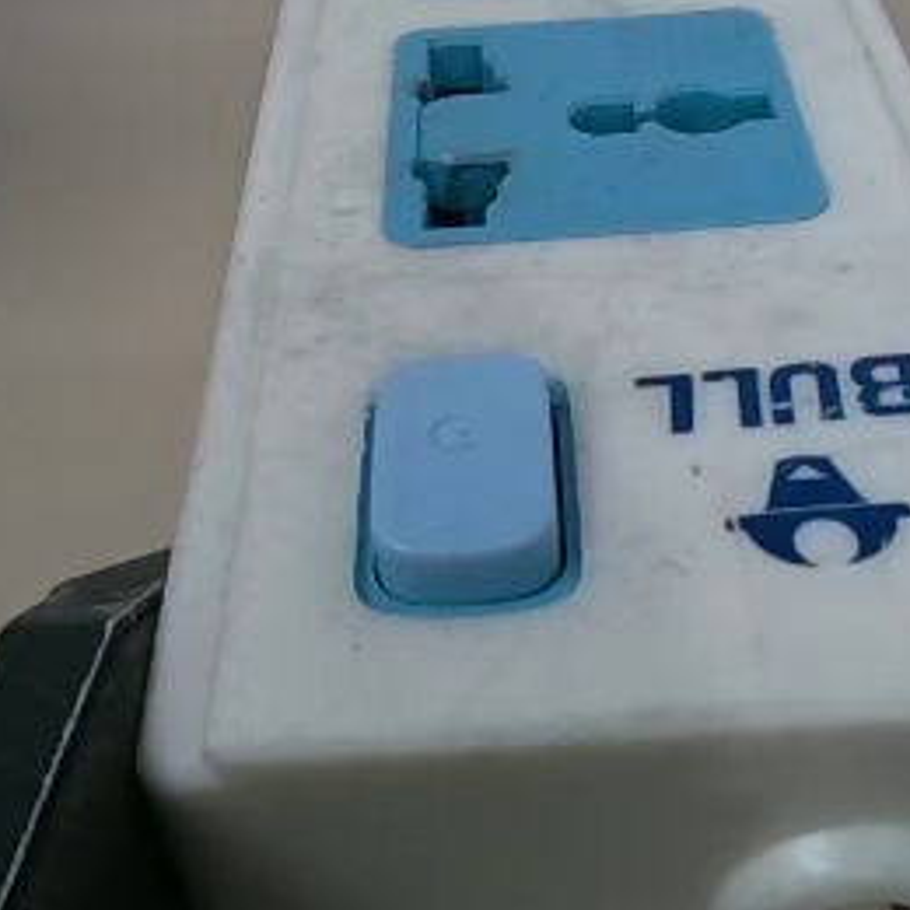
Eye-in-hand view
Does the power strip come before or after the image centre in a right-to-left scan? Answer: Before
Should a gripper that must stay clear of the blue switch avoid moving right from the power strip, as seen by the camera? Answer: No
